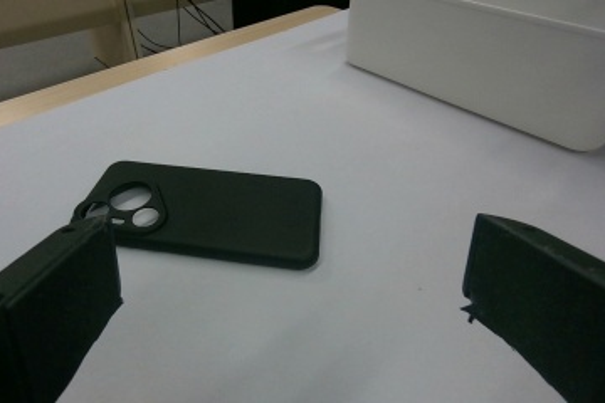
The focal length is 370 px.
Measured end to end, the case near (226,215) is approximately 16.4 cm.
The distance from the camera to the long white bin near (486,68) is 32.7 cm.
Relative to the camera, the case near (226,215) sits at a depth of 24.3 cm.
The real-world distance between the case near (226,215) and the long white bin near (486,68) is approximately 27.5 cm.
